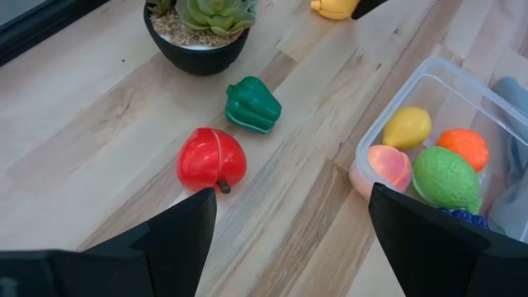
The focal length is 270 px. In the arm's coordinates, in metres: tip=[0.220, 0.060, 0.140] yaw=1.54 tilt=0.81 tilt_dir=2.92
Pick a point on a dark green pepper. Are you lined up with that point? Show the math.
Dark green pepper: at (253, 104)
Where the gripper would land if lowered straight down: (246, 241)
Offset right in the image ≈ -0.003 m
Offset up in the image ≈ 0.118 m
Image right, in the arm's axes = (cos(yaw), sin(yaw)) = (cos(1.54), sin(1.54)) = (0.031, 1.000)
Image up, in the arm's axes = (-sin(yaw), cos(yaw)) = (-1.000, 0.031)
Move = offset right × image right + offset up × image up = -0.003 × (0.031, 1.000) + 0.118 × (-1.000, 0.031) = (-0.118, 0.001) m
New position = tip + move = (0.220, 0.060) + (-0.118, 0.001) = (0.102, 0.061) m
Distance to move = √((-0.118)² + 0.001²) = 0.118 m
Lined up (within 0.02 m)? 0.118 ≥ 0.02, so no
